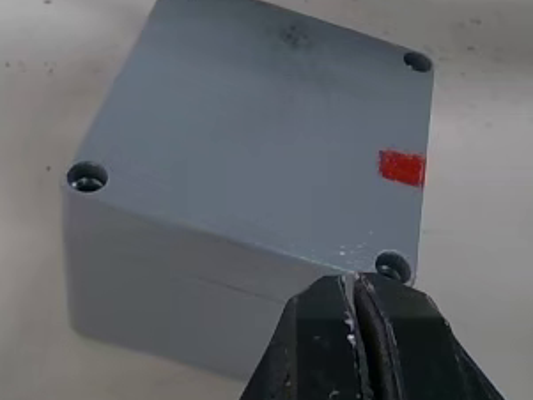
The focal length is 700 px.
Ignore everything else; how wide is the grey box seen at (162, 298)? Roughly is fine. Reply in plain English.
From the image, the width of the grey box seen at (162, 298) is estimated at 0.07 m.

Report the depth value at the grey box seen at (162, 298). Roughly is fine. Reply in plain English.
The grey box seen at (162, 298) sits 0.15 m from the camera.

